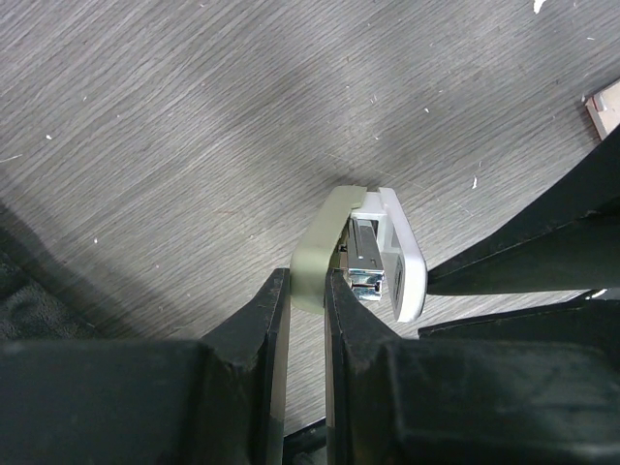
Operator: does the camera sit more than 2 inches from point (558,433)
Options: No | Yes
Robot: No
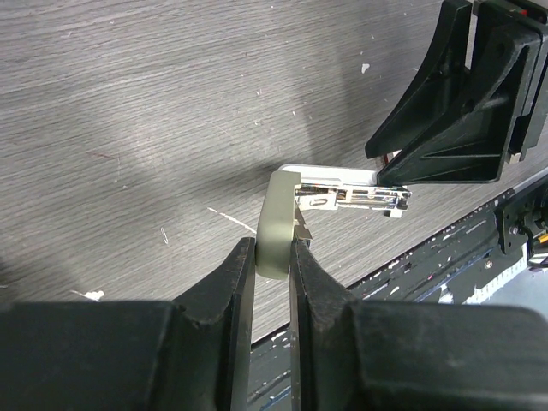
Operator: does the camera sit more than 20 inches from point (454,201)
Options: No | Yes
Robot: No
